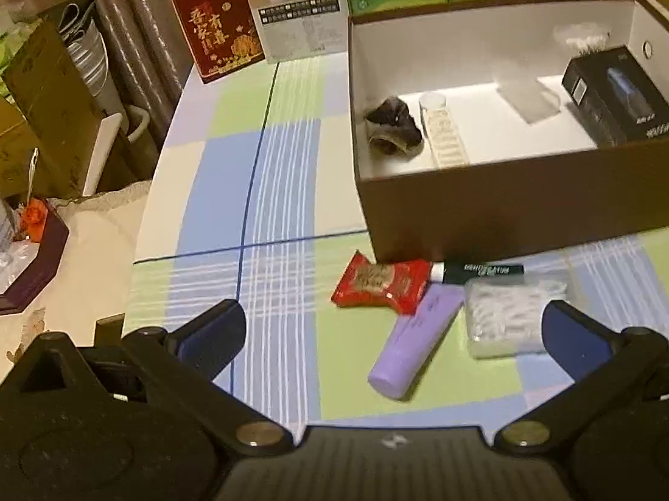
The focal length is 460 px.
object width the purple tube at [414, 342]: 3.4 cm
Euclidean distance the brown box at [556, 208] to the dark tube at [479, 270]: 7.9 cm
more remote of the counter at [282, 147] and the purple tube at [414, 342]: the counter
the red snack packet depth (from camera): 34.0 cm
